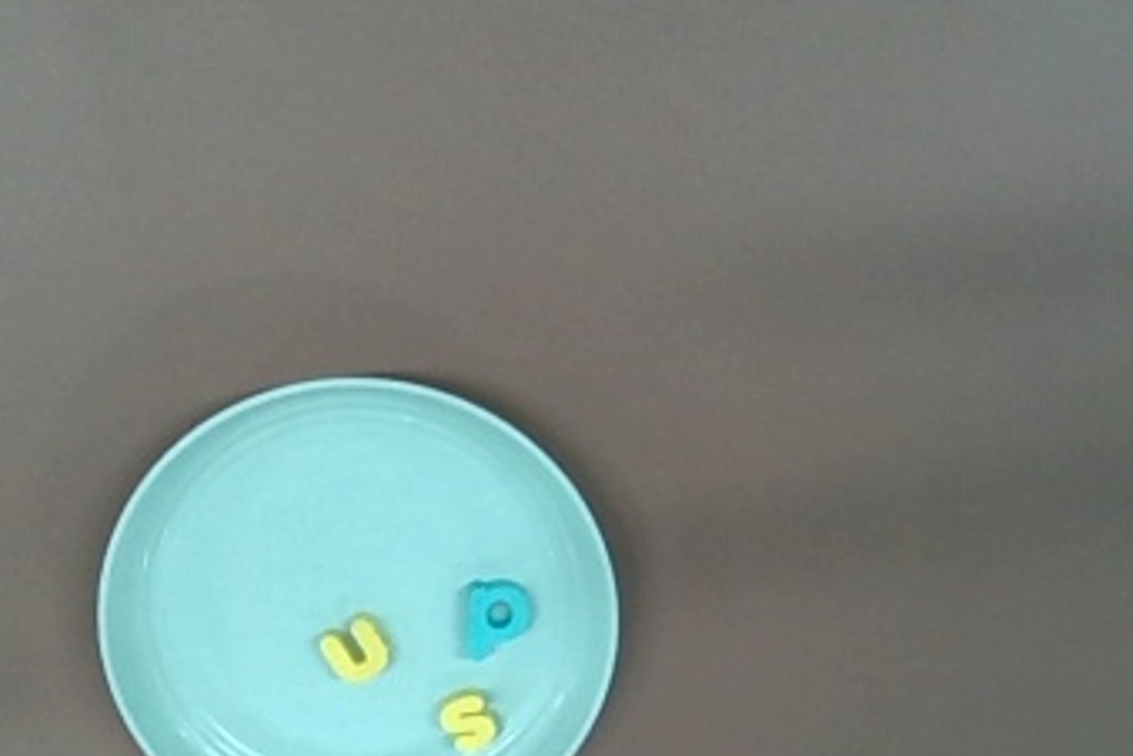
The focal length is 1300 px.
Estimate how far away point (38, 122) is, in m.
0.45
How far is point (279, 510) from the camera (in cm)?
49.7
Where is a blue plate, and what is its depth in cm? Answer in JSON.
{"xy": [359, 587], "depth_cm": 50.9}
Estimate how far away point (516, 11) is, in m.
0.44
